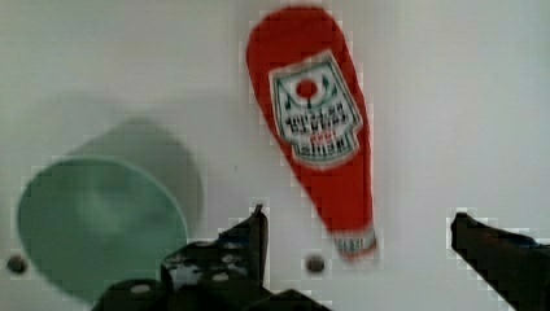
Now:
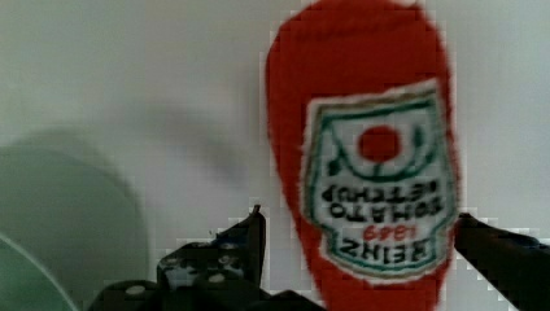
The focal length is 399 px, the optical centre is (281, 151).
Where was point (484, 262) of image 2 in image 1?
on the gripper
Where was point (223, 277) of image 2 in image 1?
on the gripper
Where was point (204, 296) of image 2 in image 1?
on the gripper
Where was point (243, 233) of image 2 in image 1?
on the gripper
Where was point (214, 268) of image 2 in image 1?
on the gripper
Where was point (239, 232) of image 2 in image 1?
on the gripper
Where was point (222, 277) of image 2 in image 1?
on the gripper
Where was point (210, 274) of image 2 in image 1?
on the gripper
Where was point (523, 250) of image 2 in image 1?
on the gripper
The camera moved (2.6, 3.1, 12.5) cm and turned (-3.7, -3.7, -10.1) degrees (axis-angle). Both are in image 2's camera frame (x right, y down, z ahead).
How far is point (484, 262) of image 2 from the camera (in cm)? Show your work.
In image 1: it moves with the camera, so can't triangulate
Estimated depth ≈ 14.6 cm
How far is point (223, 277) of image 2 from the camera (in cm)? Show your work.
In image 1: it moves with the camera, so can't triangulate
Estimated depth ≈ 10.1 cm
